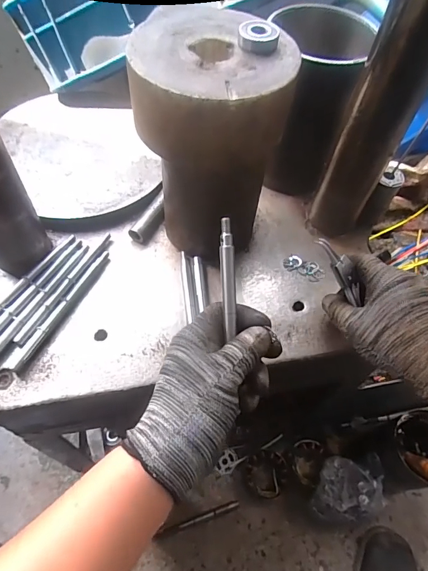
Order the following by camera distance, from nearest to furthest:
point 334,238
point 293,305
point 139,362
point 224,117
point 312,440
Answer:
1. point 224,117
2. point 139,362
3. point 293,305
4. point 334,238
5. point 312,440

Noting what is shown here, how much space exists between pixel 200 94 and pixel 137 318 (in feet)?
0.802

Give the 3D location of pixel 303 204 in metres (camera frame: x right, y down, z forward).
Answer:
(0.125, -0.113, 0.536)

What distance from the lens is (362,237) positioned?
1.678 feet

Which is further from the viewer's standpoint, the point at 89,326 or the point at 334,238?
the point at 334,238

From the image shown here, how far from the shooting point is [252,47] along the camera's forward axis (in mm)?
328

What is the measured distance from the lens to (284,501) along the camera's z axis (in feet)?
2.356

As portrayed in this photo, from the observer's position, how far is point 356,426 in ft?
2.546

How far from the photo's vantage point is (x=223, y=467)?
746mm

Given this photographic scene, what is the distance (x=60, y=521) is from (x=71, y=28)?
1.933 ft

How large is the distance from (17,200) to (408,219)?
0.599m

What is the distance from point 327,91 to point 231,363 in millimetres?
321

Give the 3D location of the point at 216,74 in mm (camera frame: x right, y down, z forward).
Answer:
(2, -168, 306)

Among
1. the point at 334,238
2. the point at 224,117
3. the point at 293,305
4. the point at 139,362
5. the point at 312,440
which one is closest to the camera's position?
the point at 224,117

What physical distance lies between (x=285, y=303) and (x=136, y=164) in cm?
27.8

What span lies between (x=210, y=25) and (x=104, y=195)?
0.235 metres

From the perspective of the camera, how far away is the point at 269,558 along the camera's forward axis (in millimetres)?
680

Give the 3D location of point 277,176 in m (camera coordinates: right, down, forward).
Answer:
(0.088, -0.149, 0.527)

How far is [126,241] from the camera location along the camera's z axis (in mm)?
488

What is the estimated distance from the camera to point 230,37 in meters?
0.341

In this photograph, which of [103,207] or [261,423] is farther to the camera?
[261,423]

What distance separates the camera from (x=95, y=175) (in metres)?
0.514

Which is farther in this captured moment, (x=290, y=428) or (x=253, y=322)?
(x=290, y=428)
